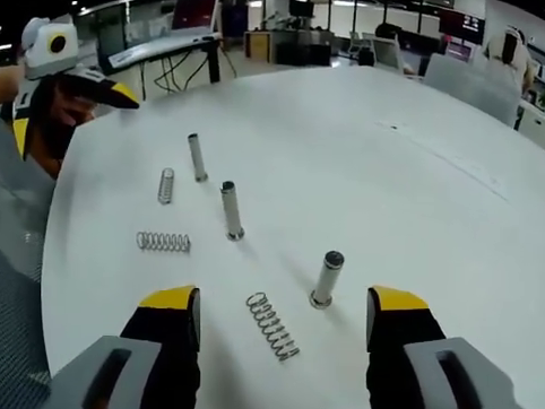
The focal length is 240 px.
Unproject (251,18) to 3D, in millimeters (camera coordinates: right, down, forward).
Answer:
(-512, -4391, 4451)

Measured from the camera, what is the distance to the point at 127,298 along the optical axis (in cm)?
16.3

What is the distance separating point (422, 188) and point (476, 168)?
17.4 centimetres

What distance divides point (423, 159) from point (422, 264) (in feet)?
0.682

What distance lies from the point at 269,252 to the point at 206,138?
0.793ft

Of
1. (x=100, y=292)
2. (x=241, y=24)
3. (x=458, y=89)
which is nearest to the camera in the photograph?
(x=100, y=292)

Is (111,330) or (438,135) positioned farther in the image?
(438,135)

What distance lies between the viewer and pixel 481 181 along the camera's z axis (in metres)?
0.279

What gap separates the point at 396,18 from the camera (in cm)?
351.0

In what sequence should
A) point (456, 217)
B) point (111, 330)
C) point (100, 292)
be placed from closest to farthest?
point (111, 330) → point (100, 292) → point (456, 217)

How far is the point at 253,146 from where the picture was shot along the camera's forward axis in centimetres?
34.4

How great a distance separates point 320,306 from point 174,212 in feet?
0.561

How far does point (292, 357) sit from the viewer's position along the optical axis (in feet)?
0.453

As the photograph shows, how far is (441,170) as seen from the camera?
301 millimetres

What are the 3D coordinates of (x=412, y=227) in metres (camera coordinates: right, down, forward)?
(0.145, 0.026, 0.220)

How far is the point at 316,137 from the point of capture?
1.196 feet

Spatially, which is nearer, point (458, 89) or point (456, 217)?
point (456, 217)

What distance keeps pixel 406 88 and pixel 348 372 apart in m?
0.873

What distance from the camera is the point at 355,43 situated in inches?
157.71

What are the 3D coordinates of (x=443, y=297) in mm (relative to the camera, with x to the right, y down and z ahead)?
(147, 84, 158)

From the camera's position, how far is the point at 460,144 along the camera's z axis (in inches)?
14.71

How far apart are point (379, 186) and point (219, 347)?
240 mm

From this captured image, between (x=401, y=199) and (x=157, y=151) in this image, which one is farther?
(x=157, y=151)
